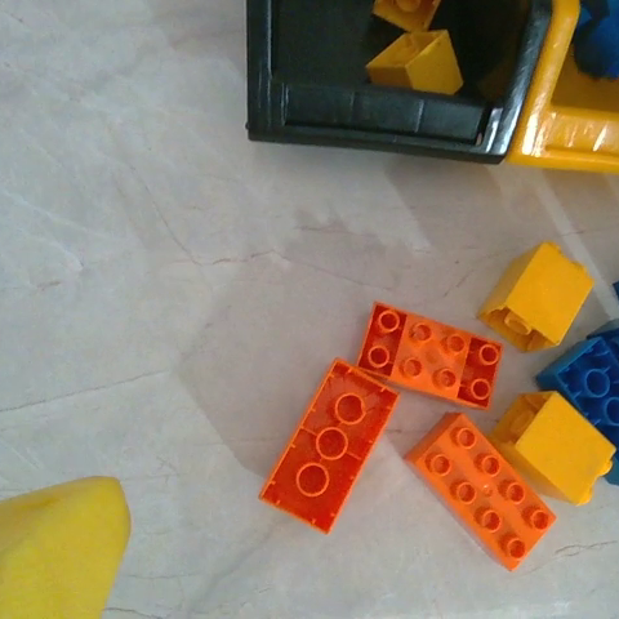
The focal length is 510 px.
Which direction word would guide someone correctly about where the orange plastic brick @ (310,484) is relative to the blue brick @ (587,374), right or left?
1: left
2: right
1
If the blue brick @ (587,374) were moved halfway toward the orange plastic brick @ (310,484), would it then be right of the orange plastic brick @ (310,484) in the camera's view?
1: no
2: yes
2
